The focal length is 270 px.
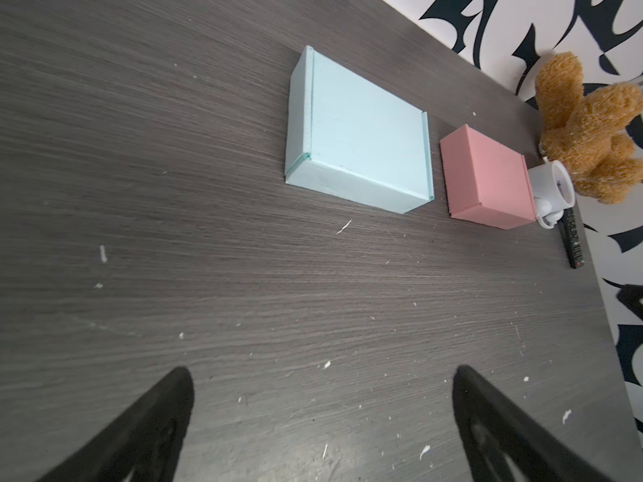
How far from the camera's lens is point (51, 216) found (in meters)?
0.156

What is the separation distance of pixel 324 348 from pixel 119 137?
216 mm

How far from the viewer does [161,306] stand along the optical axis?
177 millimetres

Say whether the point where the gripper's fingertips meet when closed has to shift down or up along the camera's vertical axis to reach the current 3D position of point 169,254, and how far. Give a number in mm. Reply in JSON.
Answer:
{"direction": "up", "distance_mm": 39}

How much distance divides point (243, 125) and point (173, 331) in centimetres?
16.5

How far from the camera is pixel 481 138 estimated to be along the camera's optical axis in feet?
1.203

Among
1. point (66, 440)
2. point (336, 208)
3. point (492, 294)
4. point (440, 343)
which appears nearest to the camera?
point (66, 440)

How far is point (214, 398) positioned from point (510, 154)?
0.474m

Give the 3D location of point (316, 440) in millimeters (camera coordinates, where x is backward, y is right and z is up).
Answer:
(-213, -4, -143)

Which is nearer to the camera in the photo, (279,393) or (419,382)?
(279,393)

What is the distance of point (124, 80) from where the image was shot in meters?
0.191

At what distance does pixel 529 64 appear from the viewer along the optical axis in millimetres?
561

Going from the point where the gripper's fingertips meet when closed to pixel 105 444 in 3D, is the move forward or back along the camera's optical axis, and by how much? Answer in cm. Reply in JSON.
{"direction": "back", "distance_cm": 3.4}

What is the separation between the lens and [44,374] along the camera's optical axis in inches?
5.64

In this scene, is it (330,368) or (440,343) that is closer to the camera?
(330,368)

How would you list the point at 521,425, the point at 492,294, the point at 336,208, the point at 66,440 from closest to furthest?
the point at 521,425, the point at 66,440, the point at 336,208, the point at 492,294

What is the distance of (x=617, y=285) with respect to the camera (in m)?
0.629

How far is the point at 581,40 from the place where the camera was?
520mm

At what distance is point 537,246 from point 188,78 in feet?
1.897

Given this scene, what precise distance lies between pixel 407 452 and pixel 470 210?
258mm

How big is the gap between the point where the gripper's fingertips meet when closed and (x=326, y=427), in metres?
0.152

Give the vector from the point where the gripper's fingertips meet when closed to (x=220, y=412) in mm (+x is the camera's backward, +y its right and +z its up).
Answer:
(-86, -66, -60)

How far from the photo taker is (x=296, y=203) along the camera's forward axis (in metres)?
0.247

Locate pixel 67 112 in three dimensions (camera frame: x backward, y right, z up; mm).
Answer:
(-170, -166, 79)

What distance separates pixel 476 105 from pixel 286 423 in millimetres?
548

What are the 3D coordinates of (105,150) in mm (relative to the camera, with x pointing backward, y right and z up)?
(-177, -146, 58)

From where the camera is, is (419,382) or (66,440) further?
(419,382)
